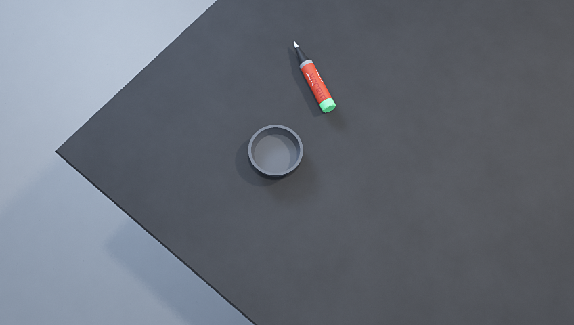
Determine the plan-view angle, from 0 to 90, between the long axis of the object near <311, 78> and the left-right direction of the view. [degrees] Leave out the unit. 66
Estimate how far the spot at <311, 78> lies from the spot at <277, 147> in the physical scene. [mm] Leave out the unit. 105
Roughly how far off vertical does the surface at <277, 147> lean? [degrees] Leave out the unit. 90
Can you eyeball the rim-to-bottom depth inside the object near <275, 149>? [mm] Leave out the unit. 14
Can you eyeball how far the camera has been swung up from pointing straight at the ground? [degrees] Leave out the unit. 21
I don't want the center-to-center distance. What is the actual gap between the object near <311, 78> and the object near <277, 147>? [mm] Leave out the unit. 51
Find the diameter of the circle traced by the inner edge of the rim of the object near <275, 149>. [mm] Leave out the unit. 61
